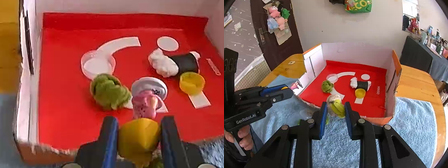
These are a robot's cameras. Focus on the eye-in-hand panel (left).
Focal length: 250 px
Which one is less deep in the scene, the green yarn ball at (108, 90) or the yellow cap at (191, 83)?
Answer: The green yarn ball.
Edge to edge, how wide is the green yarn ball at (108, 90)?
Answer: 42 mm.
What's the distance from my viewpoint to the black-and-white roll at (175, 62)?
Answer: 308 mm.
